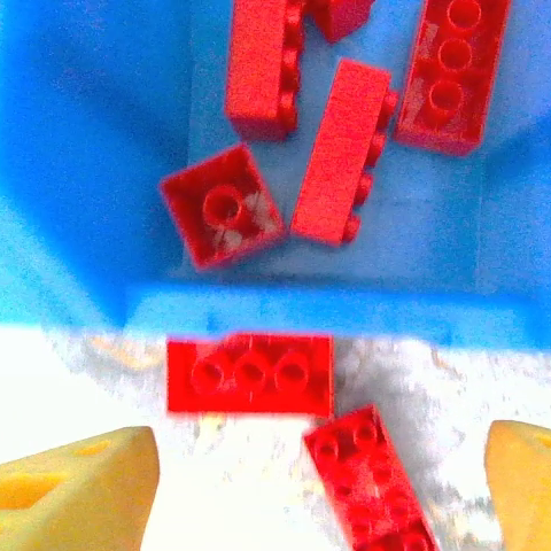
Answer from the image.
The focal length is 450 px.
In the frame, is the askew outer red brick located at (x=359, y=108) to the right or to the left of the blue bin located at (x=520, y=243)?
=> Left.
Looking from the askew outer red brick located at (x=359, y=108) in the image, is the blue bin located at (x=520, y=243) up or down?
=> Down.
